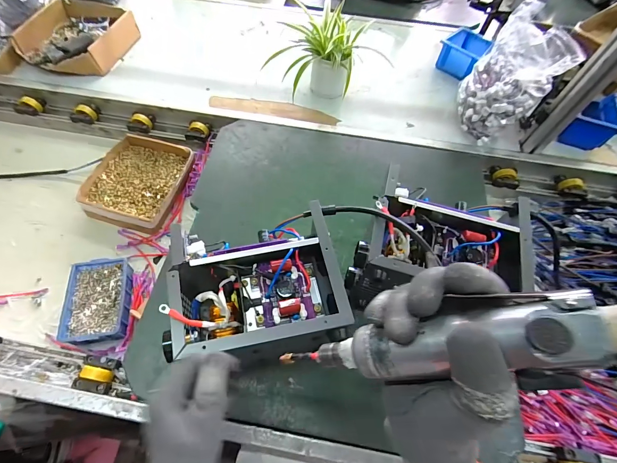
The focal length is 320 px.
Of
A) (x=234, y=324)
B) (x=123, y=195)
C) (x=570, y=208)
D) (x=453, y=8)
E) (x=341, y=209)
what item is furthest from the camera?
(x=453, y=8)

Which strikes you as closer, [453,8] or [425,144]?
[425,144]

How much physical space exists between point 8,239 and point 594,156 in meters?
1.29

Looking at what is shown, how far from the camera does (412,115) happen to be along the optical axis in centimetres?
80.0

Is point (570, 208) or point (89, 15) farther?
point (89, 15)

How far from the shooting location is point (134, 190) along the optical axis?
68.7cm

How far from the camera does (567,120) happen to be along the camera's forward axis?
679 millimetres

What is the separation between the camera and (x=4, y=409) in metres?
0.43

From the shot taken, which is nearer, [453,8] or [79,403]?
[79,403]

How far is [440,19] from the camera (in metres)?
1.06

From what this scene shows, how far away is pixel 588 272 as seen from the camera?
65.2 centimetres

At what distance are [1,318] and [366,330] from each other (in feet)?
2.26

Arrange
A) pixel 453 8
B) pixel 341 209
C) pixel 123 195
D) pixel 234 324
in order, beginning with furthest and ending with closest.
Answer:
pixel 453 8 → pixel 123 195 → pixel 341 209 → pixel 234 324

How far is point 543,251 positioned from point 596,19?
71.8 cm

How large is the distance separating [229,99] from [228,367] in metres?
0.66

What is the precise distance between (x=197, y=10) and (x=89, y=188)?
675 millimetres

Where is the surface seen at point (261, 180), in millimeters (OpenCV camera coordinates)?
(-98, -104, 650)

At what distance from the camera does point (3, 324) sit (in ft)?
1.79

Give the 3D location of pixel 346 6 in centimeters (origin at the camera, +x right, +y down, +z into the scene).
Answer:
(13.5, -80.9, 115.1)

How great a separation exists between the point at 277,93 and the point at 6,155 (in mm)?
686

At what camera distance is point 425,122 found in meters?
0.79

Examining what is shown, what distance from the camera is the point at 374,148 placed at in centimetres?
71.6

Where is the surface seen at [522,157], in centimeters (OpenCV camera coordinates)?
(48.4, -16.6, 74.4)
